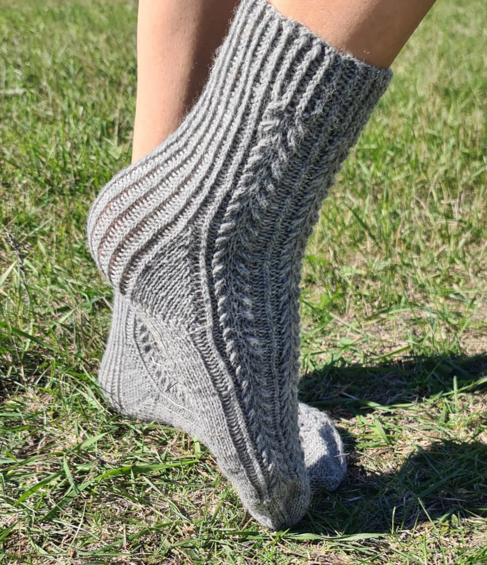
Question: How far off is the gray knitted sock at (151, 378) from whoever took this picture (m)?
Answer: I'd say 0.852 m.

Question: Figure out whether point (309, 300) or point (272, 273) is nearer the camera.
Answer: The nearer one is point (272, 273).

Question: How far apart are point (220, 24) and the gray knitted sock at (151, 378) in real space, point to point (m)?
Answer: 0.295 m or so.

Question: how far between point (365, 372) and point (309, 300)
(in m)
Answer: About 0.136 m.

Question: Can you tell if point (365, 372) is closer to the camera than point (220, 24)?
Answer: no

